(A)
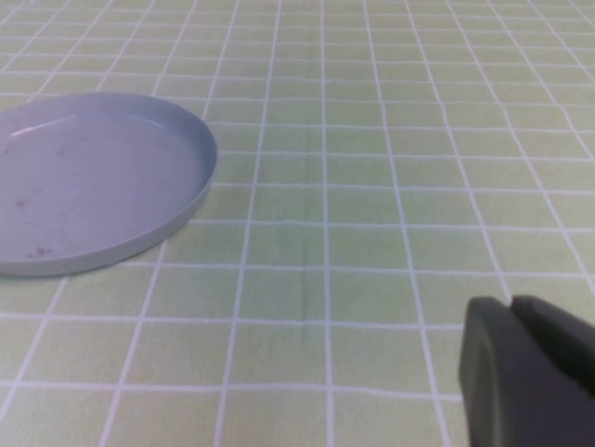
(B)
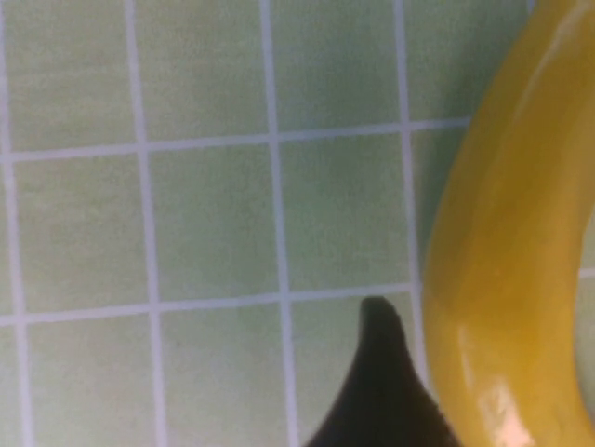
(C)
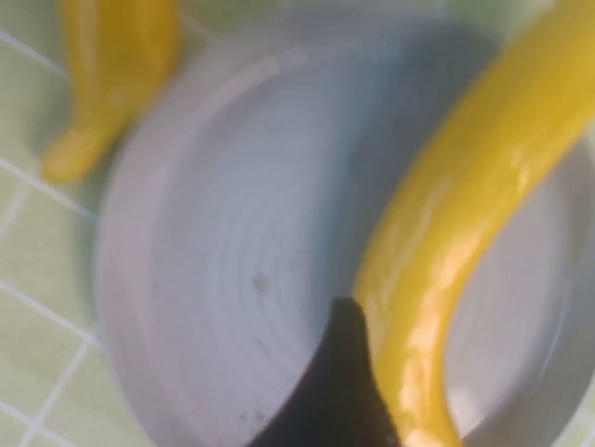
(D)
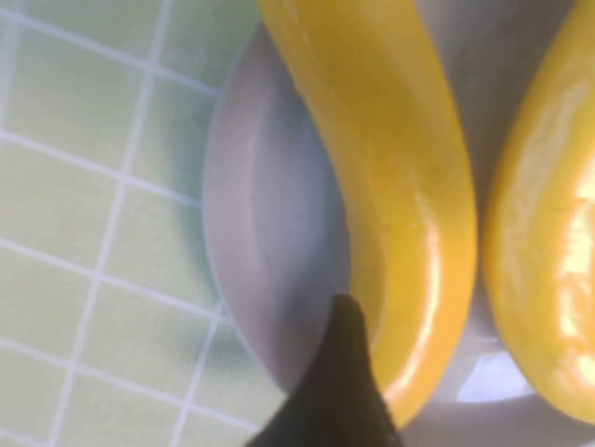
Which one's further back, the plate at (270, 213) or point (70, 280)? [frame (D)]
Point (70, 280).
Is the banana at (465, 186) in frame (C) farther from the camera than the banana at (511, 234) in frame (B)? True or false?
True.
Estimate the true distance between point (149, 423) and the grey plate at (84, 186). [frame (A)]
212 millimetres.
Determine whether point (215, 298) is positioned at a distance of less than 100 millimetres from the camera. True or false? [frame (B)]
False.
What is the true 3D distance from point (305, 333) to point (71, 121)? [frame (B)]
104 millimetres.
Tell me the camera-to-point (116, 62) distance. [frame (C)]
197 millimetres.
